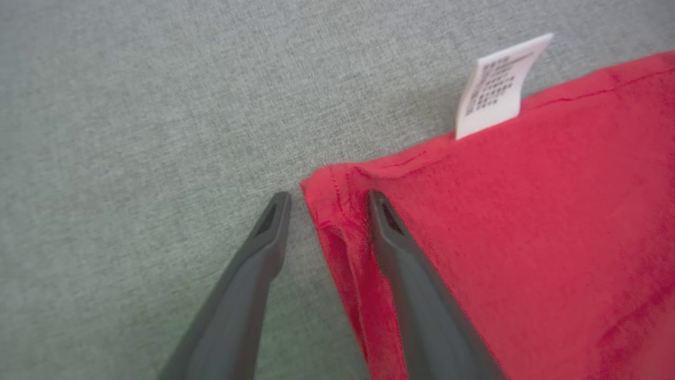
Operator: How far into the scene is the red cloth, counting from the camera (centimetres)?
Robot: 9.8 centimetres from the camera.
